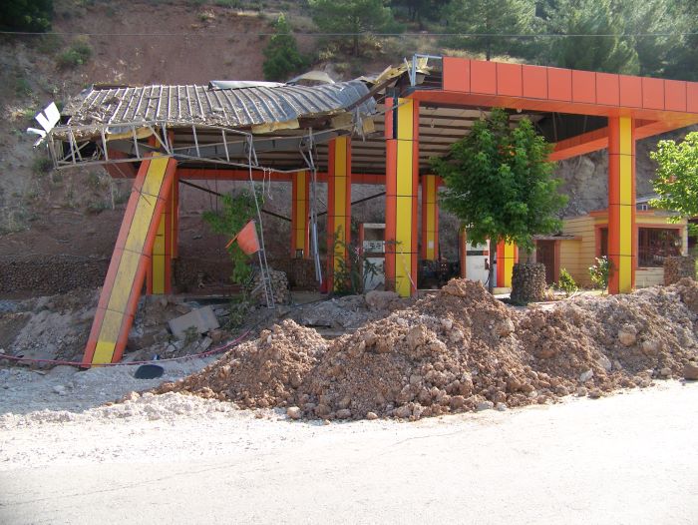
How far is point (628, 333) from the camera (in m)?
8.797
